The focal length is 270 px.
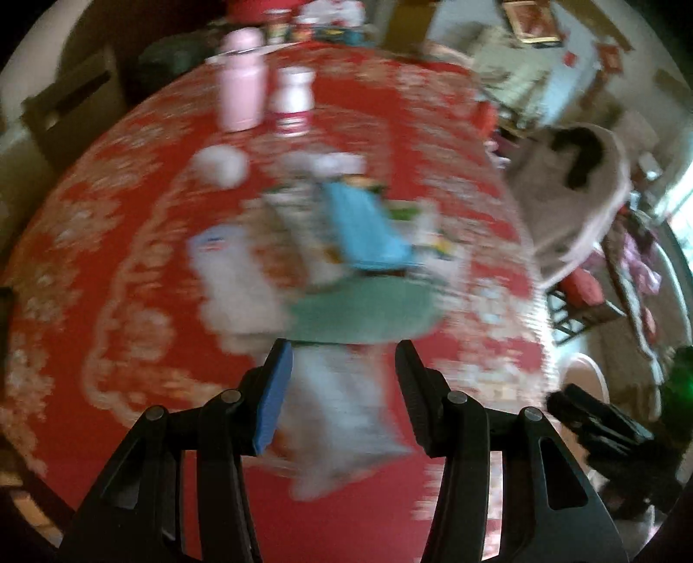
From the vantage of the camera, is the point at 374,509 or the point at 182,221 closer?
the point at 374,509

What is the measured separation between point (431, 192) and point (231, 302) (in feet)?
1.007

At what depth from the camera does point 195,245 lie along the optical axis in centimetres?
21.8

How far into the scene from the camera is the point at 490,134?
1.018 metres

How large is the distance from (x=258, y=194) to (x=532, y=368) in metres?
0.386

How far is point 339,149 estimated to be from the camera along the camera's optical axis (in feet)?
1.192

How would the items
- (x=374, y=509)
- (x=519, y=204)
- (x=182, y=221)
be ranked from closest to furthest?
(x=374, y=509), (x=182, y=221), (x=519, y=204)

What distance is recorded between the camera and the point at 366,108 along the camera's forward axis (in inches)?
18.36

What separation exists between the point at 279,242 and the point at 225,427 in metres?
0.216

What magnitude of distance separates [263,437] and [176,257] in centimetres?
22.4

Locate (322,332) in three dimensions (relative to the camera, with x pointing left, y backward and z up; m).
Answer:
(0.014, -0.185, -0.035)

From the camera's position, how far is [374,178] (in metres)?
0.343

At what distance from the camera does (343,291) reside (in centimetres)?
19.4

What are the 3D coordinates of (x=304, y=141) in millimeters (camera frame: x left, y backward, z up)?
(57, -357, 210)

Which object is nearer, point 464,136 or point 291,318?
point 291,318

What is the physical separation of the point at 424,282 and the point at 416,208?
0.097 metres

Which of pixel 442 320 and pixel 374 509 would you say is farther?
pixel 442 320

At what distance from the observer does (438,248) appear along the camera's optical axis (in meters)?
0.264

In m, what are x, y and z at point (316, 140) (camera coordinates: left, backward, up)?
(0.040, -0.365, 0.218)

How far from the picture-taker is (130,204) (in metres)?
0.243

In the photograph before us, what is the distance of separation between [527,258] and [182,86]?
0.810 meters

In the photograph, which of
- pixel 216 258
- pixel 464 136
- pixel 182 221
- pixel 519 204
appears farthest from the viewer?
pixel 519 204

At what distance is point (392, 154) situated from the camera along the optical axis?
0.387 metres
